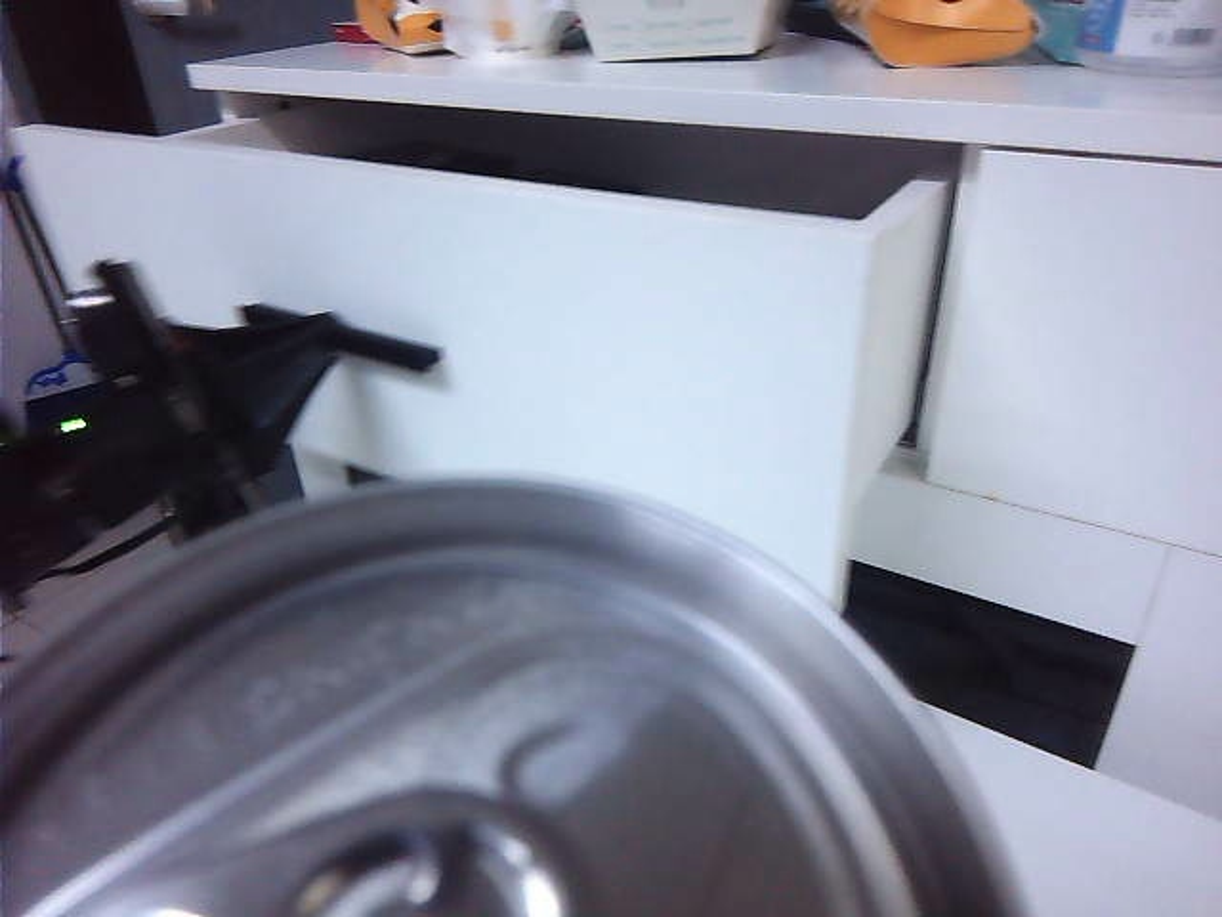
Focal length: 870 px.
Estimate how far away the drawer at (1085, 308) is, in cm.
45.2
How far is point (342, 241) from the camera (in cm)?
46.2
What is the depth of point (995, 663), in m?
0.55
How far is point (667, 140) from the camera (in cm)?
55.3
